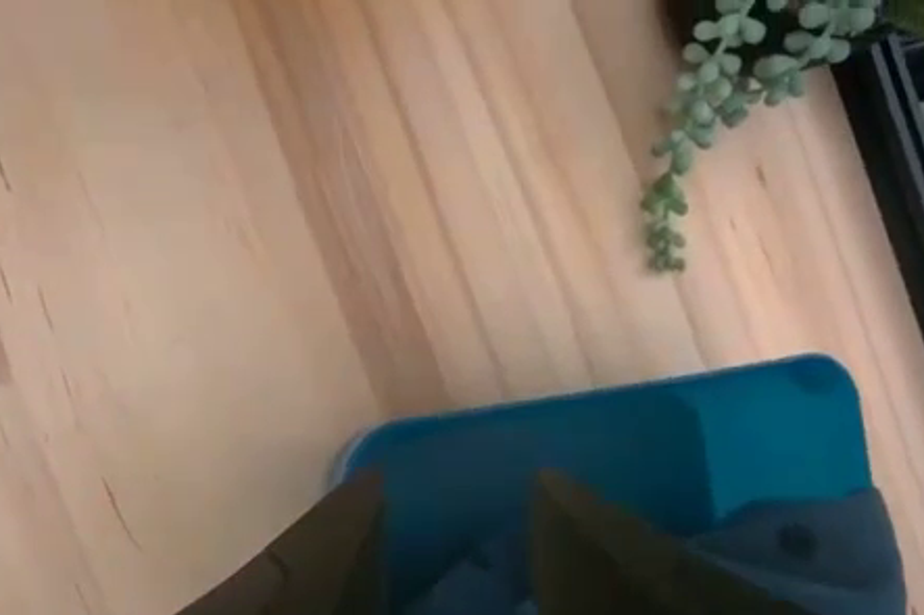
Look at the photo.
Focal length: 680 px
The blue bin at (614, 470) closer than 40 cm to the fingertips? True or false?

True.

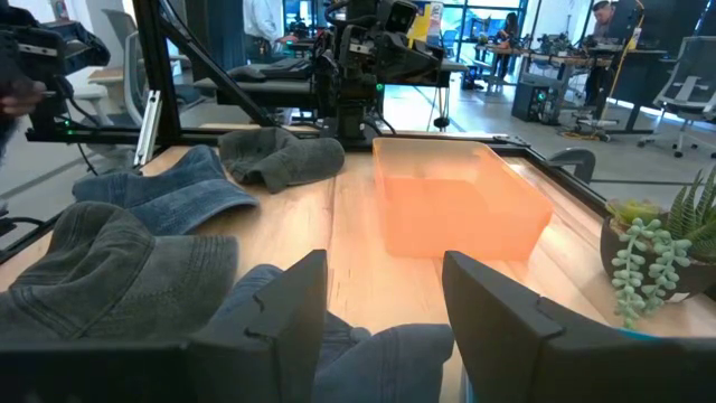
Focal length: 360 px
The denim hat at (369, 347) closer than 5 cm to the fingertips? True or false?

False.

